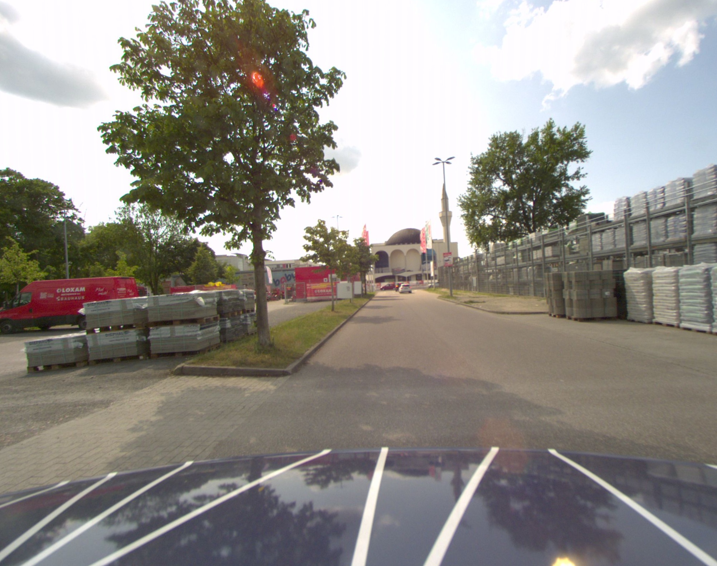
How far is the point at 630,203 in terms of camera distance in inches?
520

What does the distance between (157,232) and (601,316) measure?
69.8m

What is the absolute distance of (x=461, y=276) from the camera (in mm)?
44820

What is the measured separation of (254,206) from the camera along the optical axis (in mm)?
7100

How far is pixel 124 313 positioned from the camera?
24.1 ft

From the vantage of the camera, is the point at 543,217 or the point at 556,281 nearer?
the point at 556,281

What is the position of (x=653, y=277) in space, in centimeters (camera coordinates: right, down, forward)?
(845, -16, 858)

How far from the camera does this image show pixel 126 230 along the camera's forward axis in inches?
2454

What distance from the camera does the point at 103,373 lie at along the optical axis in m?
7.37

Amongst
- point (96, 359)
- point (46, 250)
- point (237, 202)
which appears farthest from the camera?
point (46, 250)

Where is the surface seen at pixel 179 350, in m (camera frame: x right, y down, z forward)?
(-3.75, 1.44, 7.28)

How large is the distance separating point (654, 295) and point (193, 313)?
1206cm

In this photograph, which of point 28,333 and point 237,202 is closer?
point 237,202

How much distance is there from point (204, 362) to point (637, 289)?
11629mm

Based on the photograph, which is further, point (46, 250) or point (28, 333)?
point (46, 250)

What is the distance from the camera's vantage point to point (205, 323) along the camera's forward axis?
28.8 feet

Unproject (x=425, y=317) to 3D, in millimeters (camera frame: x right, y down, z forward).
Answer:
(3246, 1645, 15178)

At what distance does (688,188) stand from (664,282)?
503 centimetres

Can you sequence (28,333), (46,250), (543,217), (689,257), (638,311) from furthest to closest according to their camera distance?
(46,250)
(543,217)
(28,333)
(689,257)
(638,311)

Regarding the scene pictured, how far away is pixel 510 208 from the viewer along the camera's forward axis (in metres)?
43.4

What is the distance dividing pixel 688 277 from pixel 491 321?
6.08 meters

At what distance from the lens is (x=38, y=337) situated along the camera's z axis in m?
16.3

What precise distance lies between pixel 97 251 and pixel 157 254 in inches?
797
